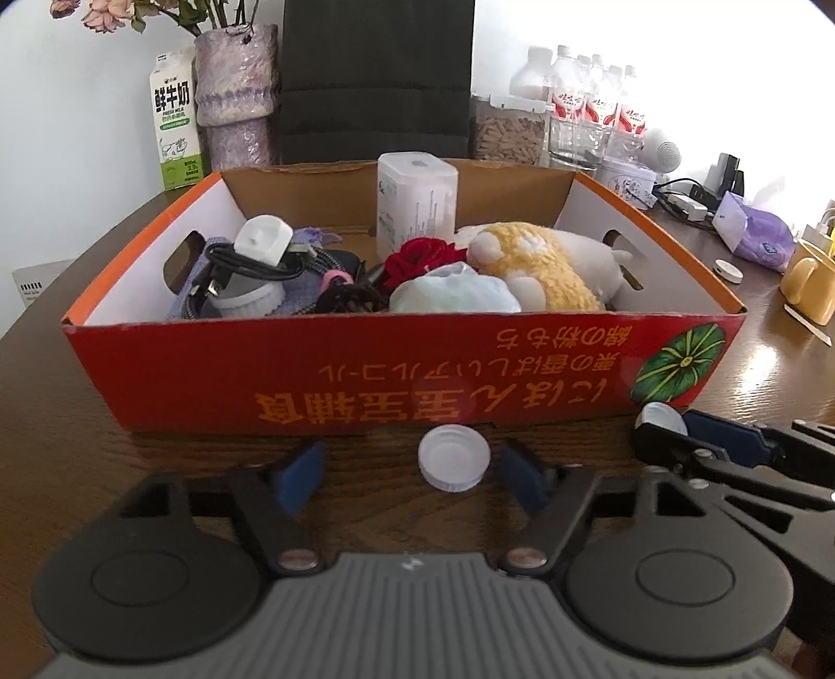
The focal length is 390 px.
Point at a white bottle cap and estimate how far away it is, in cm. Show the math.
Pixel: (453, 456)
Opposite edges: (418, 458), (489, 458)
Size in the image = 489 - 418 = 71 px
Physical size ≈ 3.0 cm
Depth = focal length * physical size / size in the image = 390 * 3.0 / 71 = 16.5 cm
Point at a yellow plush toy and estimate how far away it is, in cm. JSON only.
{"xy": [552, 269], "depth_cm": 19.0}
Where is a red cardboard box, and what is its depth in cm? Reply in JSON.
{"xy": [294, 375], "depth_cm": 14.0}
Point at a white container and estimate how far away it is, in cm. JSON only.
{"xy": [416, 185], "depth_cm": 22.4}
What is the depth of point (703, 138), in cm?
51.0
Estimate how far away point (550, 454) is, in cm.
16.8
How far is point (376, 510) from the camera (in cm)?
14.8
